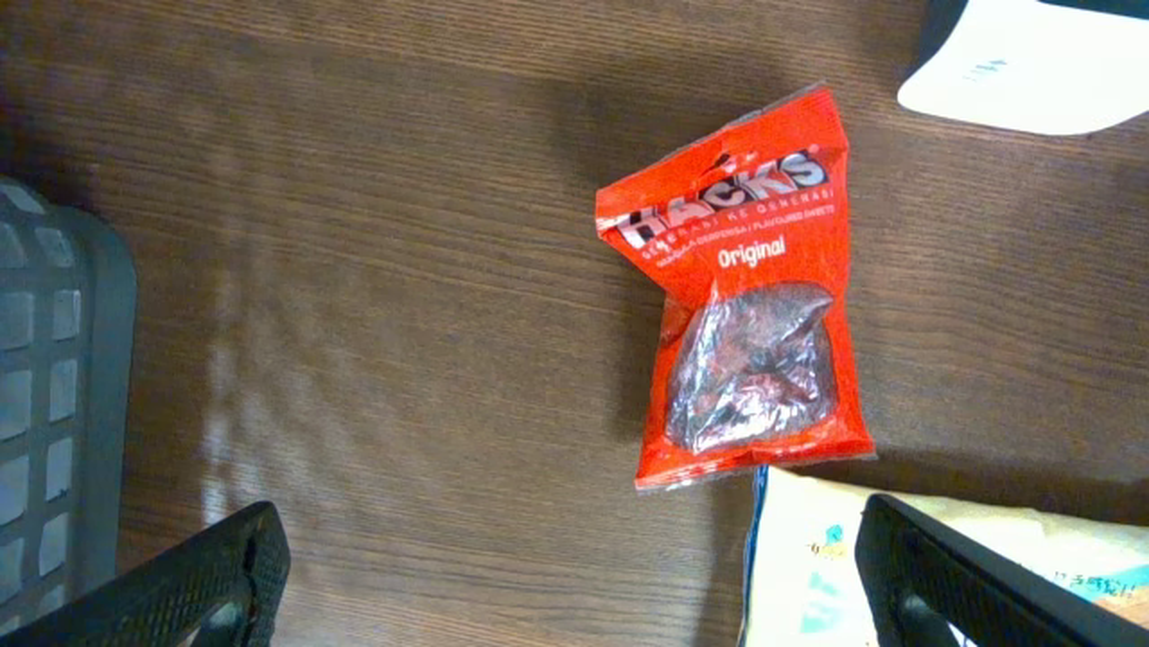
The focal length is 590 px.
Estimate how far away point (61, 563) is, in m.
0.268
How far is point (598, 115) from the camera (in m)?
0.273
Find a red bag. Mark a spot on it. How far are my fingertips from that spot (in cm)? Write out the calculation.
Where the fingertips would meet: at (570, 531), depth ~ 9.5 cm
Red bag: at (727, 223), depth ~ 22.4 cm
Ahead = object depth - fingertip depth = 22.4 - 9.5 = 12.9 cm
Right of the fingertips ~ 5.9 cm
Down from the fingertips ~ -7.3 cm
Distance = sqrt(ahead**2 + right**2 + down**2) = sqrt(12.9**2 + 5.9**2 + (-7.3)**2) = 16.0 cm
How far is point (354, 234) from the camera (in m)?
0.287
